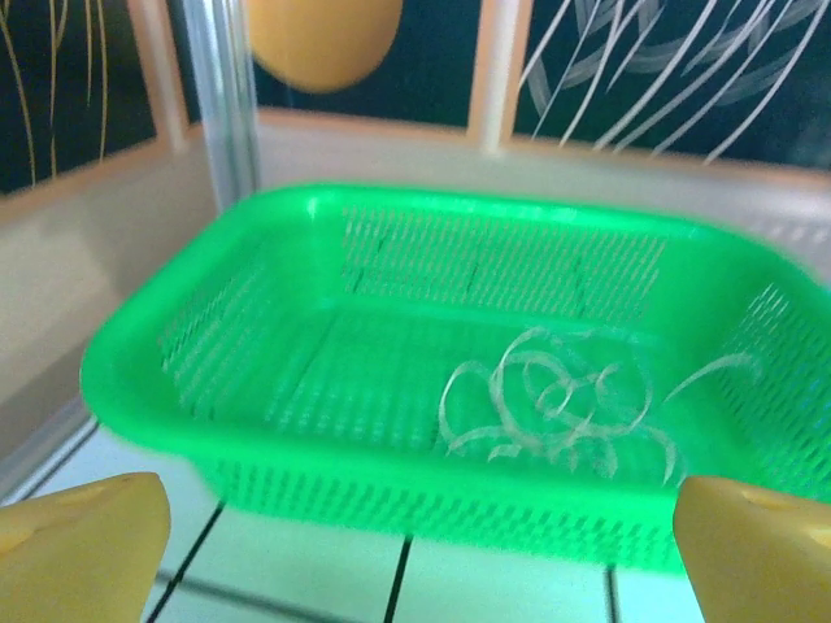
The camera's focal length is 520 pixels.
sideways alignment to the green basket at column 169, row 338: Left by 12.5 cm
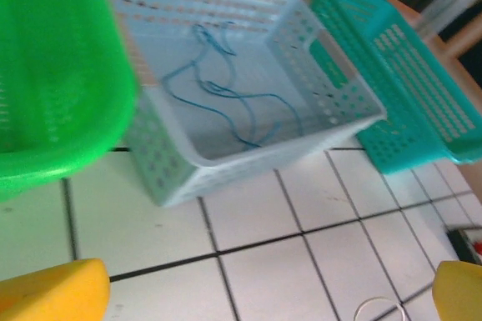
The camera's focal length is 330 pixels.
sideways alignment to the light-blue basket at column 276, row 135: Right by 1.0 cm
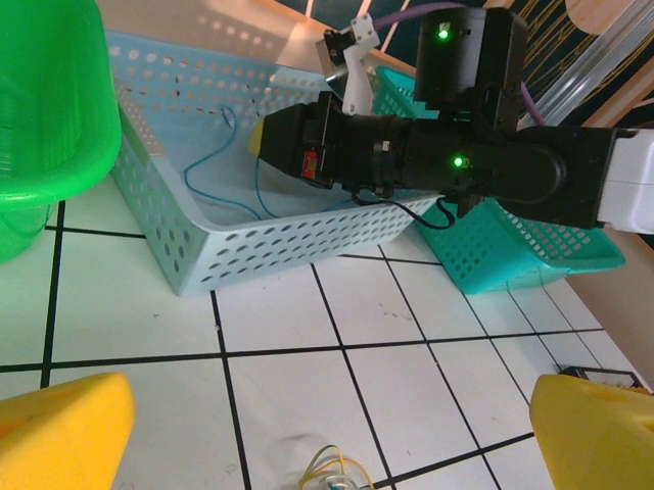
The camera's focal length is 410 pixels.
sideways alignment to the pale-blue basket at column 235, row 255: Left by 6.2 cm
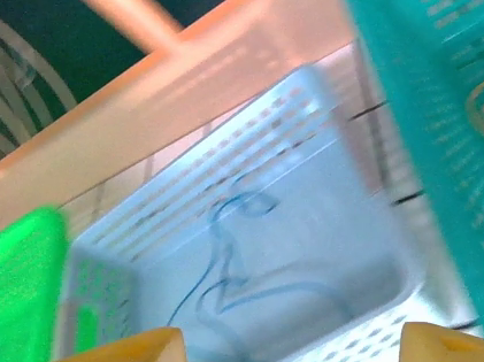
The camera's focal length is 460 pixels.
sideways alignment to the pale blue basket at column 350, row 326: Right by 3.3 cm
